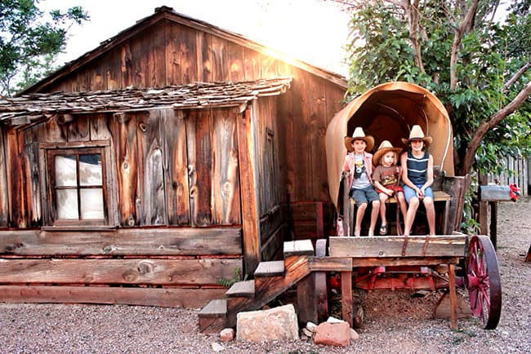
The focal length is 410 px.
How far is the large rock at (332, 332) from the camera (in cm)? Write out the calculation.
Opposite edges: (313, 334), (351, 334)
Actual size ≈ 39.8 cm
Size in pixels = 351 - 313 = 38 px
Distance from the camera = focal length × actual size / size in pixels = 410 × 39.8 / 38 = 429.4 cm
